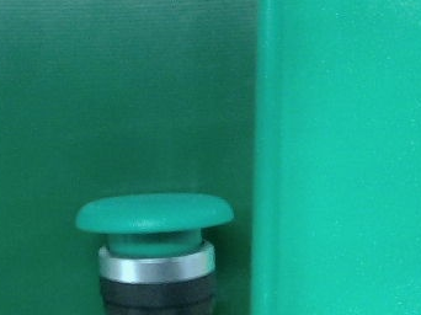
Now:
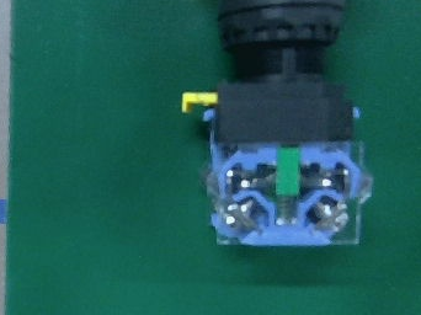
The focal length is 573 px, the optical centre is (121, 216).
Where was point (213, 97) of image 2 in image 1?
moved
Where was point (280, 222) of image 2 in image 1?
moved
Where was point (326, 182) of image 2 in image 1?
moved
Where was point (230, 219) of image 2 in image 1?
moved
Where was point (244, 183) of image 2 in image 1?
moved
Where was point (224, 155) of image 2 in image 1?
moved
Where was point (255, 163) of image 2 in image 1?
moved
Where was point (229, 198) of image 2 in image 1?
moved
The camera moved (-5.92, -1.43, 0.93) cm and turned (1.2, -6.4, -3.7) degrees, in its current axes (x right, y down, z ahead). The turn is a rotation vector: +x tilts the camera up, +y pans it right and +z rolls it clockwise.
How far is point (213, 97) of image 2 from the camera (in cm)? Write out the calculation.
In image 1: it moved, so can't triangulate
Depth by eye ≈ 14.4 cm
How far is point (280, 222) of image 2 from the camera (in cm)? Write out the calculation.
In image 1: it moved, so can't triangulate
Depth by eye ≈ 14.2 cm
